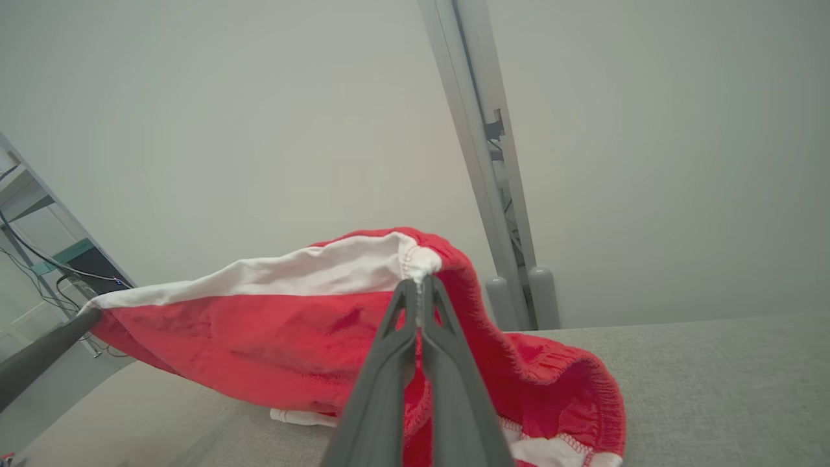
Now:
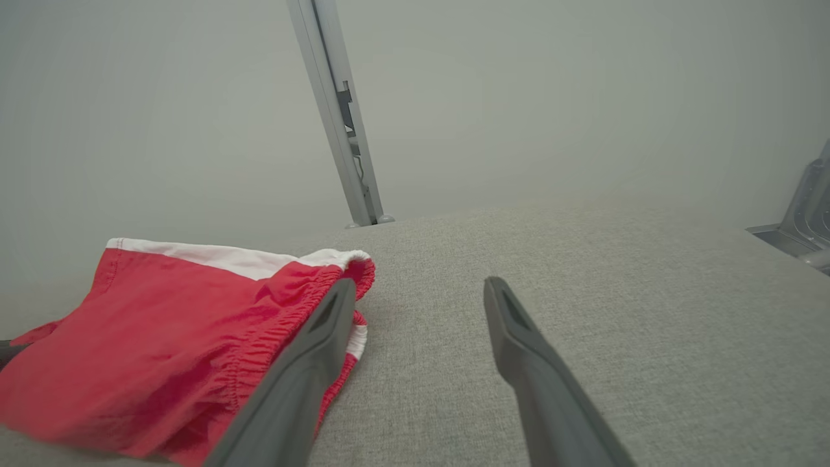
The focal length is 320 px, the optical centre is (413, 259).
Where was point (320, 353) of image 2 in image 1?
on the gripper
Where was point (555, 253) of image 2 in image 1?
out of view
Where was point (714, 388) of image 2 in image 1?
out of view
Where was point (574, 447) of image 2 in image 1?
on the gripper
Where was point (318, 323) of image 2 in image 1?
on the gripper
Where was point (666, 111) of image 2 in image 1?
out of view
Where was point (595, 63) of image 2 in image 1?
out of view
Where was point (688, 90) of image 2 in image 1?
out of view
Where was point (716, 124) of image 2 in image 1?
out of view
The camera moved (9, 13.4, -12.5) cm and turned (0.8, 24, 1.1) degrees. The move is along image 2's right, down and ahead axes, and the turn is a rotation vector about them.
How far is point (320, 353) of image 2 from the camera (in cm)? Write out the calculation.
Same point in image 1: it moves with the camera, so can't triangulate
Depth ~ 7.7 cm
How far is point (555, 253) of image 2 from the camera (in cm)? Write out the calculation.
Same point in image 1: out of view, so can't triangulate
Depth ~ 26.4 cm
